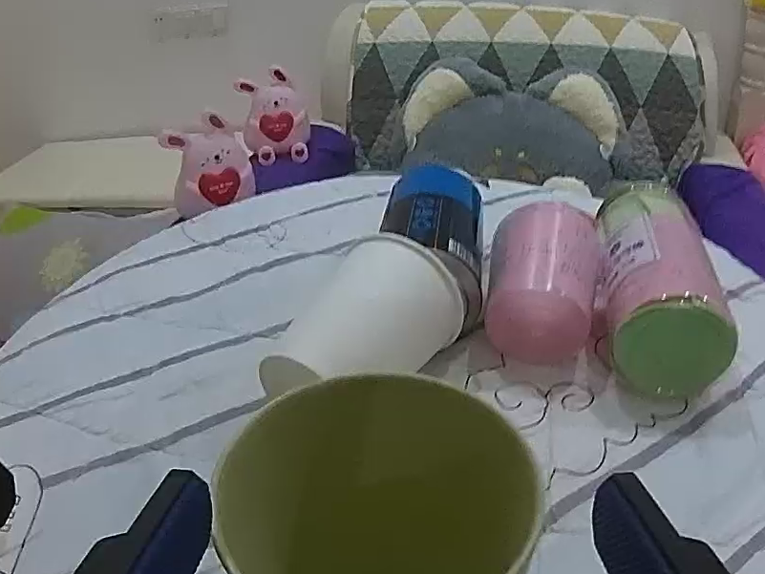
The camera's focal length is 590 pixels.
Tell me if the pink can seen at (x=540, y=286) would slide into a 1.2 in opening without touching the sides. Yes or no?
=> no
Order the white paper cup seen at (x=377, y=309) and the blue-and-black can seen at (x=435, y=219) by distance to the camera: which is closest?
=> It looks like the white paper cup is nearer.
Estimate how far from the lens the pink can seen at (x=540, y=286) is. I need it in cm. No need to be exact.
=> 29 cm, roughly.
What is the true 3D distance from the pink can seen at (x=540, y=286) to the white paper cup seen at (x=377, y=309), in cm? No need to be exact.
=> roughly 8 cm
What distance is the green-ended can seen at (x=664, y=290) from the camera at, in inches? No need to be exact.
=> Approximately 10 in.
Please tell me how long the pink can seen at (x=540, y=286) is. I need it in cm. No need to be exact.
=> I make the pink can seen at (x=540, y=286) about 9 cm.
